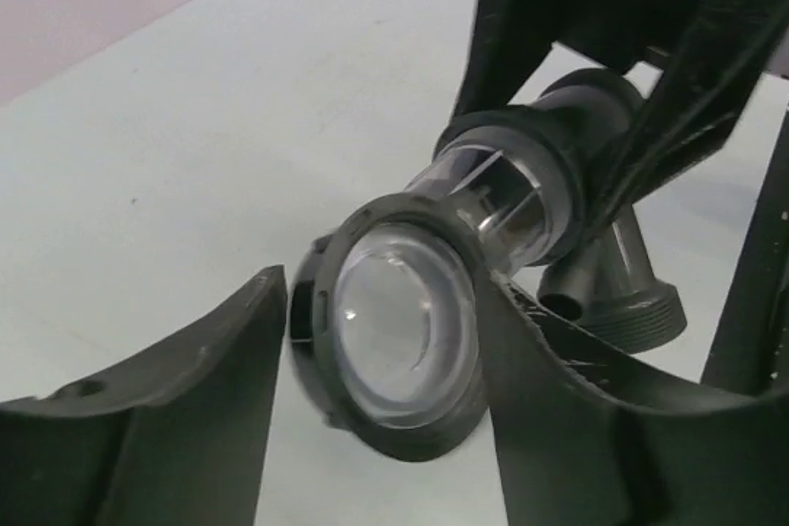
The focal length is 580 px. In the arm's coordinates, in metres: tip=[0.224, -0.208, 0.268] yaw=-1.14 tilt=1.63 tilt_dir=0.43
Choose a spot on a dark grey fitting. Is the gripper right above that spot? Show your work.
Dark grey fitting: pixel (606, 289)
Spot straight below the gripper: (383, 298)
Error right in the image ≈ 0.094 m
Error up in the image ≈ 0.051 m
Image right, in the arm's axes = (cos(yaw), sin(yaw)) = (cos(-1.14), sin(-1.14)) = (0.418, -0.909)
Image up, in the arm's axes = (-sin(yaw), cos(yaw)) = (0.909, 0.418)
Move = error right × image right + error up × image up = 0.094 × (0.418, -0.909) + 0.051 × (0.909, 0.418) = (0.086, -0.064) m
Goal = tip + move = (0.224, -0.208) + (0.086, -0.064) = (0.310, -0.272) m
Length of the move = √(0.086² + (-0.064)²) = 0.107 m
Lined up (within 0.02 m)? 0.107 ≥ 0.02, so no
